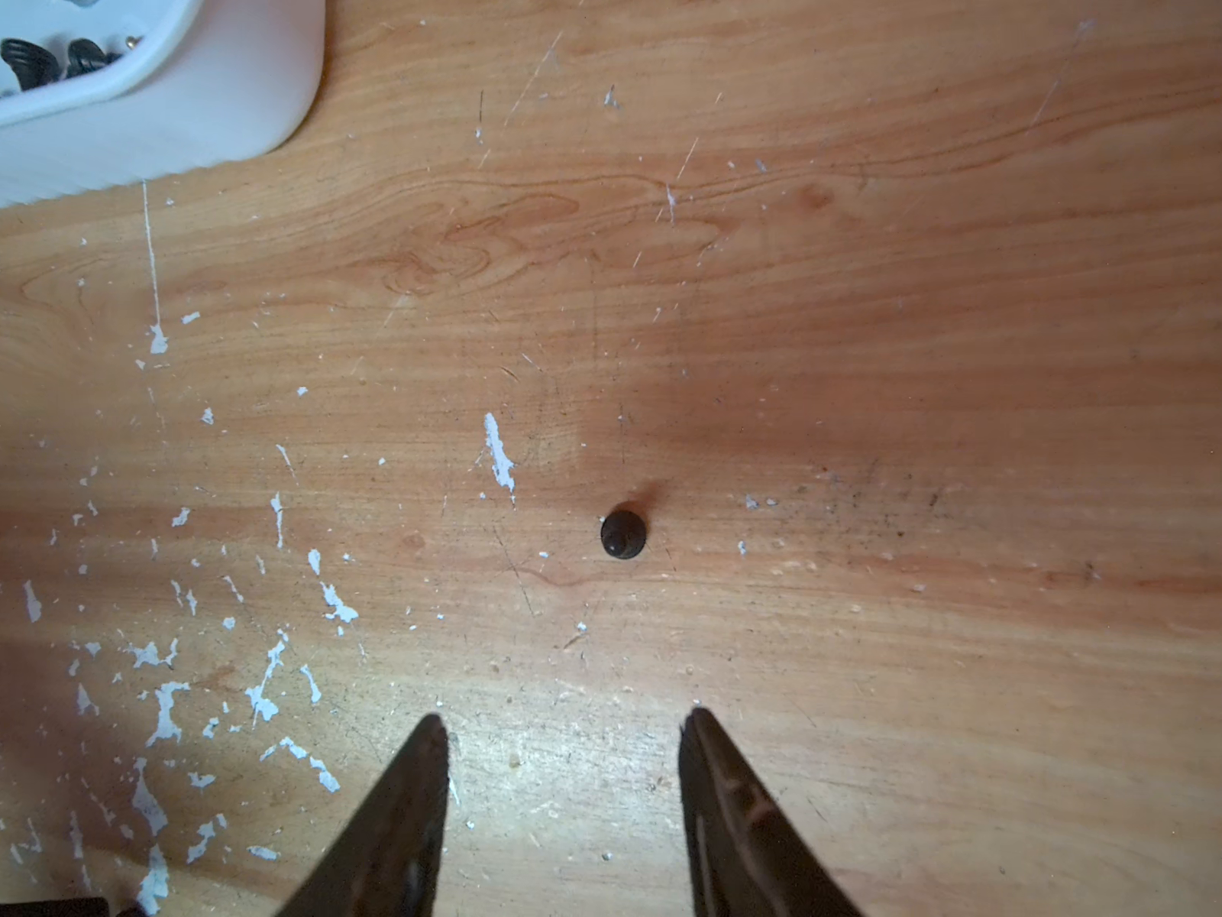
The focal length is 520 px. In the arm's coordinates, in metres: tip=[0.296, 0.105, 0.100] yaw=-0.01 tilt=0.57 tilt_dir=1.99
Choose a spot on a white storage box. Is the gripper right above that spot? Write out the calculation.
White storage box: at (205, 97)
Where the gripper would land: (635, 614)
Offset right in the image ≈ -0.144 m
Offset up in the image ≈ 0.168 m
Image right, in the arm's axes = (cos(yaw), sin(yaw)) = (cos(-0.01), sin(-0.01)) = (1.000, -0.010)
Image up, in the arm's axes = (-sin(yaw), cos(yaw)) = (0.010, 1.000)
Move = offset right * image right + offset up * image up = -0.144 * (1.000, -0.010) + 0.168 * (0.010, 1.000) = (-0.142, 0.169) m
New position = tip + move = (0.296, 0.105) + (-0.142, 0.169) = (0.154, 0.274) m
Length of the move = sqrt((-0.142)^2 + 0.169^2) = 0.221 m
Lined up (within 0.02 m)? 0.221 >= 0.02, so no
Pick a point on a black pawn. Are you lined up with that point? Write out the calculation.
Black pawn: at (622, 533)
Where the gripper would land: (635, 614)
Offset right in the image ≈ -0.002 m
Offset up in the image ≈ 0.029 m
Image right, in the arm's axes = (cos(yaw), sin(yaw)) = (cos(-0.01), sin(-0.01)) = (1.000, -0.010)
Image up, in the arm's axes = (-sin(yaw), cos(yaw)) = (0.010, 1.000)
Move = offset right * image right + offset up * image up = -0.002 * (1.000, -0.010) + 0.029 * (0.010, 1.000) = (-0.002, 0.029) m
New position = tip + move = (0.296, 0.105) + (-0.002, 0.029) = (0.294, 0.134) m
Length of the move = sqrt((-0.002)^2 + 0.029^2) = 0.029 m
Lined up (within 0.02 m)? 0.029 >= 0.02, so no
